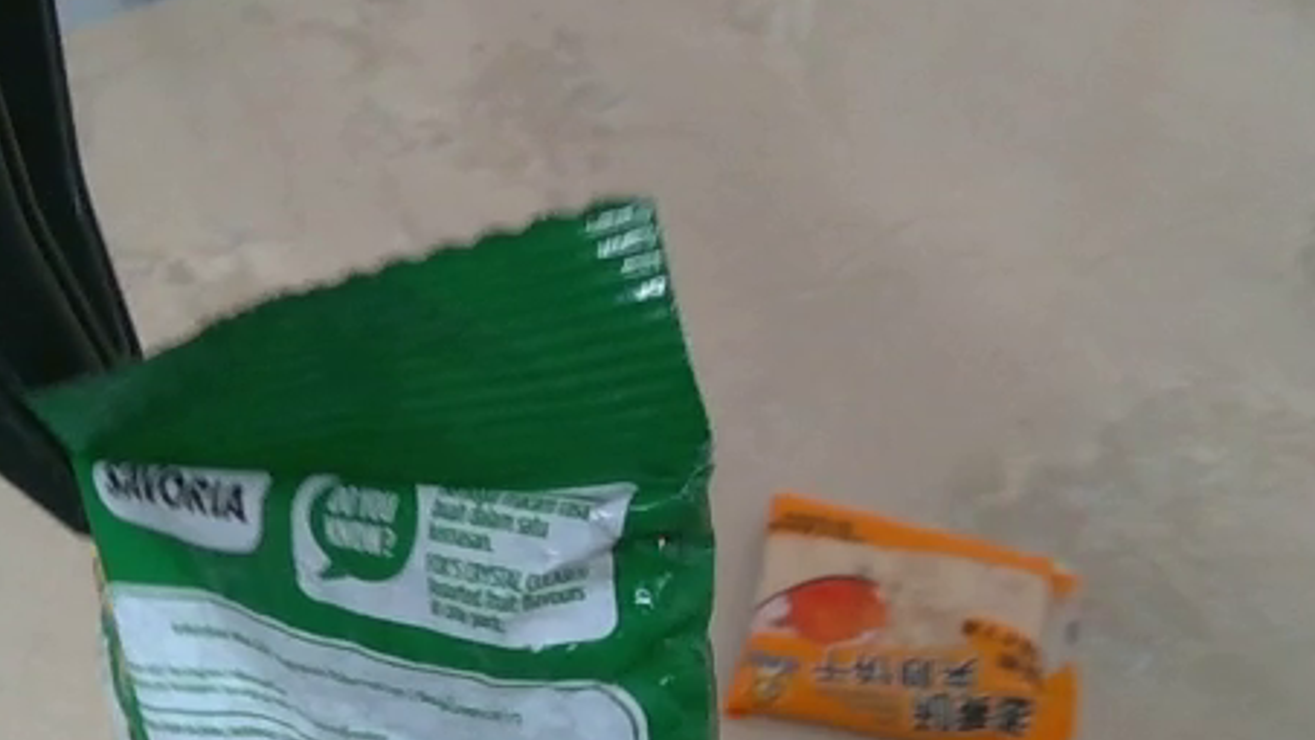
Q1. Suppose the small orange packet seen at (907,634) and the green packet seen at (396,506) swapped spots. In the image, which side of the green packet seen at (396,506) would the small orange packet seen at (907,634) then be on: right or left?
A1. Left.

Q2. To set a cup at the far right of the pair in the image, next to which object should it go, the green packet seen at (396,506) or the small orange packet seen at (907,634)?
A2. The small orange packet.

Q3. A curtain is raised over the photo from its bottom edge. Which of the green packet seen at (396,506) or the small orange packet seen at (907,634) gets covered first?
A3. The small orange packet.

